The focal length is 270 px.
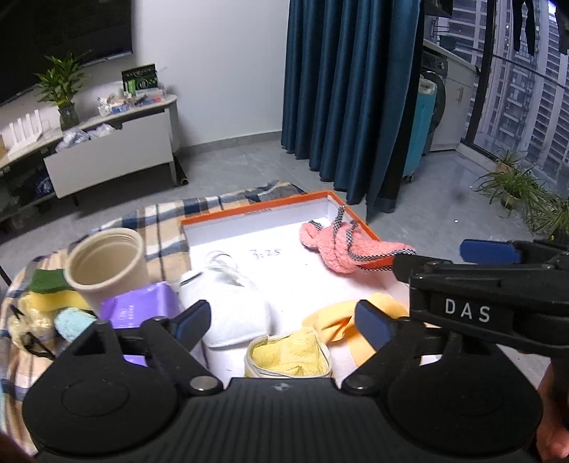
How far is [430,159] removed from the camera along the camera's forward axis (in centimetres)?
182.6

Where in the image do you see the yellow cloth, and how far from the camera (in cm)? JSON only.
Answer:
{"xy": [341, 316], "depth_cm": 23.3}

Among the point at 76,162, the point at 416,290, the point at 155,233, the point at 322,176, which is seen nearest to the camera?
the point at 416,290

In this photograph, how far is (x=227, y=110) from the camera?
1.55 m

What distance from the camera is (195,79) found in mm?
1315

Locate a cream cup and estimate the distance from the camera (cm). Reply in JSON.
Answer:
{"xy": [106, 263], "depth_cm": 24.5}

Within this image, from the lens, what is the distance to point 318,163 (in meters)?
1.43

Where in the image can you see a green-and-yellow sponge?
(46, 289)

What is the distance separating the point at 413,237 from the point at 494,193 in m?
1.02

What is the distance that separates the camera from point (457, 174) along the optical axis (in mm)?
1679

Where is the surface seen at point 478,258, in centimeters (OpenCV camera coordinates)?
(15.1, 1.2, 16.7)

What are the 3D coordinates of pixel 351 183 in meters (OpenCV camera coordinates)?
(0.304, -0.271, 1.168)

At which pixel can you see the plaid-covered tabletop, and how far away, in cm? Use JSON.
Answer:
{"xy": [160, 224], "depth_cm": 41.6}

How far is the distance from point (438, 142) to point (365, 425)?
2477 mm

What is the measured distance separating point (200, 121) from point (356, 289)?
5.197ft

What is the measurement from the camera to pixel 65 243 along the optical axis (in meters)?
0.95

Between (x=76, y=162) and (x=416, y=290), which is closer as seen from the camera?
(x=416, y=290)

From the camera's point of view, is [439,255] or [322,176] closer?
[439,255]

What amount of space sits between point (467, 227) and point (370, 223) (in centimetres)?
58.4

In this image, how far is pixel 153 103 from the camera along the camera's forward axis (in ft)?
3.34

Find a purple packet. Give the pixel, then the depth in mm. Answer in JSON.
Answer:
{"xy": [142, 303], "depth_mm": 179}

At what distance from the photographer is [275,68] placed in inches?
58.40

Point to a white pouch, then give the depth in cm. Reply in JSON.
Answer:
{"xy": [231, 310], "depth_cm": 25.5}
